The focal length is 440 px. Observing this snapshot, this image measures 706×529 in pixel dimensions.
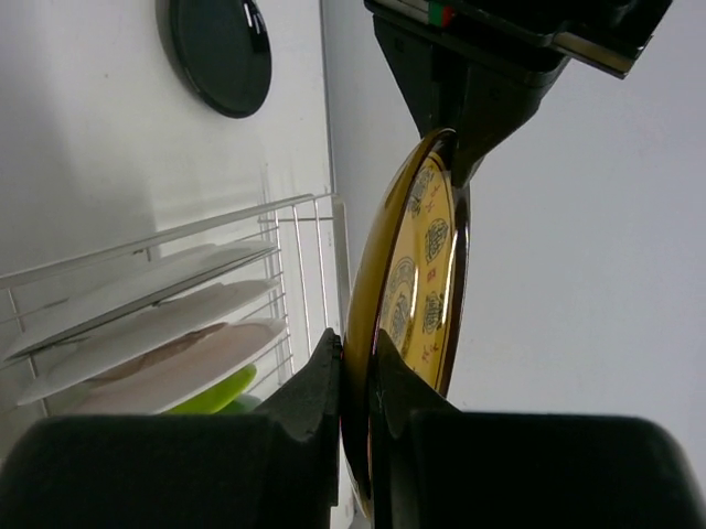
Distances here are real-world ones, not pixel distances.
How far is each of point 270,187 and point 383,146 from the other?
0.232 meters

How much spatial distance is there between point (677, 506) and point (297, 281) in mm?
615

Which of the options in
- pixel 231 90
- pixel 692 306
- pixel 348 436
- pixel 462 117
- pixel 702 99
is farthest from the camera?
pixel 692 306

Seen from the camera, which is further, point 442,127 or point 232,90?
point 232,90

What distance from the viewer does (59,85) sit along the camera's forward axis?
0.320 metres

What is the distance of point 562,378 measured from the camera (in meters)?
0.696

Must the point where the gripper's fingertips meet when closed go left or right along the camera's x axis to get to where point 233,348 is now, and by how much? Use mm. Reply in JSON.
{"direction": "left", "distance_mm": 73}

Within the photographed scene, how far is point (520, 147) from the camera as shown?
0.631 m

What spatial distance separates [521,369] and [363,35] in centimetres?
59.0

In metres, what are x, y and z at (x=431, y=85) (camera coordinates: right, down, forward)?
(0.029, -0.065, 0.153)

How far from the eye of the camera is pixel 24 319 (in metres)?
0.310

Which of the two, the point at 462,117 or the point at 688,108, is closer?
the point at 462,117

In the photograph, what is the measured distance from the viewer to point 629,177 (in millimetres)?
588

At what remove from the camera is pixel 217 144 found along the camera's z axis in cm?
47.1

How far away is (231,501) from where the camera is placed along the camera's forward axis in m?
0.031

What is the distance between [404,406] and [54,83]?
0.364 meters

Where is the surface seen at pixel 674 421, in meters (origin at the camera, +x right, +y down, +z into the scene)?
(0.497, 0.230, 0.650)

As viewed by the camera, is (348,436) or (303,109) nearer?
(348,436)

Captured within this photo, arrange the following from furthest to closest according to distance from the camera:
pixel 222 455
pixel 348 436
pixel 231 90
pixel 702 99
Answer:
pixel 702 99 → pixel 231 90 → pixel 348 436 → pixel 222 455

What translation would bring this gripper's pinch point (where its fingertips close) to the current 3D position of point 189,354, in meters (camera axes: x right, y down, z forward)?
(-0.095, 0.028, 0.118)

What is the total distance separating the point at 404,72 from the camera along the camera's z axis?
0.506 feet

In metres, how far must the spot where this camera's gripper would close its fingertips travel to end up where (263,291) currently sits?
0.188

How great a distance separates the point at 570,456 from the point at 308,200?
0.627 m

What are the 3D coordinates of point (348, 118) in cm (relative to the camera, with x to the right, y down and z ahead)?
(-0.1, -24.9, 71.4)

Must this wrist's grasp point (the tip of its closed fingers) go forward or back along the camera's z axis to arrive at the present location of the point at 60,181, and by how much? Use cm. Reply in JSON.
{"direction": "forward", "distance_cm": 17.7}

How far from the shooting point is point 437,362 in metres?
0.231

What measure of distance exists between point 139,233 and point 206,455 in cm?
40.2
